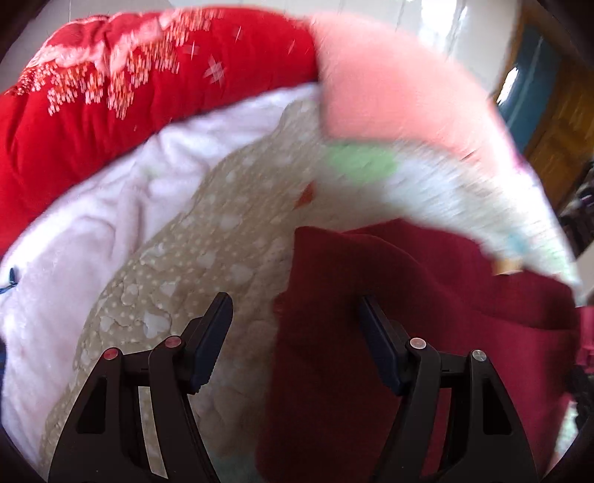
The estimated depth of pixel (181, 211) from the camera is 17.0 cm.
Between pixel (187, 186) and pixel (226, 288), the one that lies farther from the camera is pixel (187, 186).
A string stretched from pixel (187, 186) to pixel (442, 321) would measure 23.0 cm.
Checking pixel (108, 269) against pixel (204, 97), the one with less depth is pixel (108, 269).
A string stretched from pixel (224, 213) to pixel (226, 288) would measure 6.4 cm.
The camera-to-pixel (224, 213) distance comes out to 17.7 cm.
